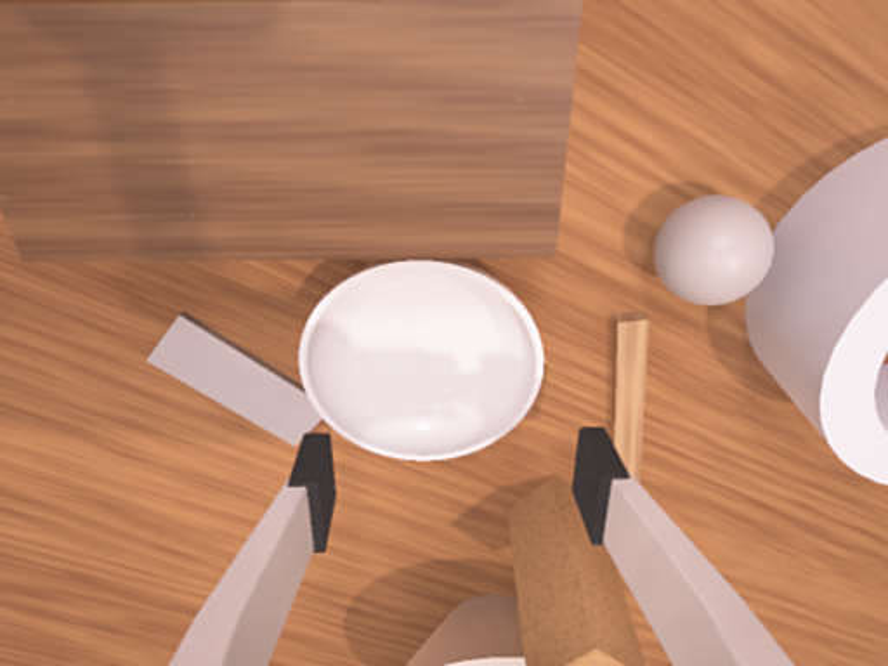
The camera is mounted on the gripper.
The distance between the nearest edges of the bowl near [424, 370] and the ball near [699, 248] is 4.1 cm.
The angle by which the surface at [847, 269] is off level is 90 degrees.
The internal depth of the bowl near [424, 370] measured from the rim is 1.6 cm.
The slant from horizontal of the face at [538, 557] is 90 degrees.
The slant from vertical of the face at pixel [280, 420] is 90 degrees.
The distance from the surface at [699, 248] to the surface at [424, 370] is 10.1 cm.
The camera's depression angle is 58 degrees.
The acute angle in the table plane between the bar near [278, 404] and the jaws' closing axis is 41 degrees.
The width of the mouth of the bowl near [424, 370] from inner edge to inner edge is 7.7 cm.
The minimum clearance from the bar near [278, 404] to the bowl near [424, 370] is 1.3 cm.
